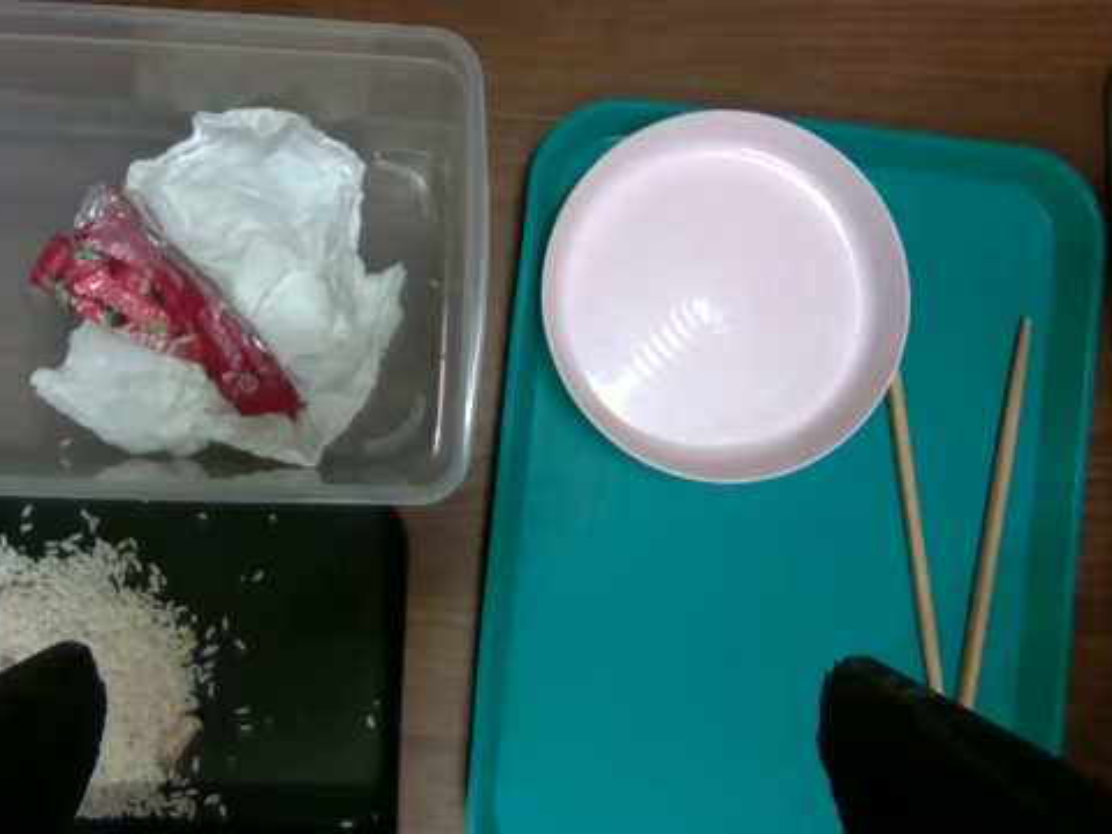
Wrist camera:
Prompt: What horizontal direction, left or right, takes the red wrapper to the black tray @ column 302, row 777 in this picture?
1. left 2. right
Response: 2. right

Prompt: Looking at the picture, would you say the black tray @ column 302, row 777 is left or right of the plate @ column 728, row 288?
1. right 2. left
Response: 2. left

Prompt: Does the plate @ column 728, row 288 measure narrower than 40 cm?
1. Yes 2. No
Response: 1. Yes

Prompt: Does the black tray @ column 302, row 777 need to move down or up in the image so that it reaches the plate @ column 728, row 288?
1. down 2. up
Response: 2. up

